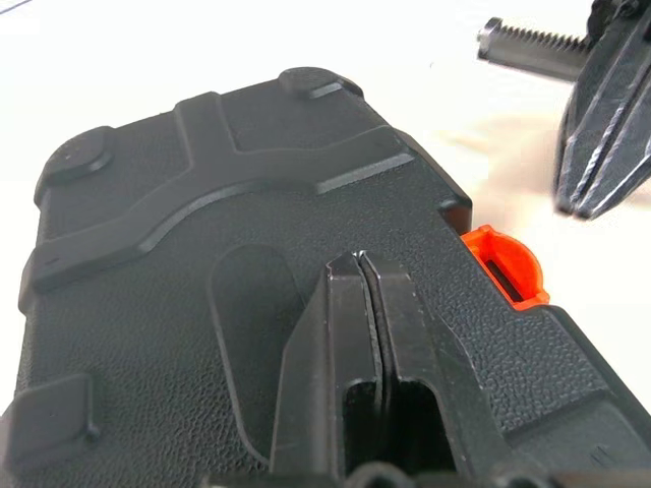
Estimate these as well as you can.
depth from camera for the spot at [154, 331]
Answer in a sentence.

The depth of the spot at [154, 331] is 10.4 centimeters.

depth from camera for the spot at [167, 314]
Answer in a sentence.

The depth of the spot at [167, 314] is 10.6 centimeters.

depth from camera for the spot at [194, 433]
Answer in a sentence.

The depth of the spot at [194, 433] is 8.8 centimeters.

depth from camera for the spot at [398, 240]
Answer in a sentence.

The depth of the spot at [398, 240] is 11.1 centimeters.

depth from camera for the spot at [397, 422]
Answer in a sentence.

The depth of the spot at [397, 422] is 6.1 centimeters.

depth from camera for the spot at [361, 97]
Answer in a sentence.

The depth of the spot at [361, 97] is 16.2 centimeters.

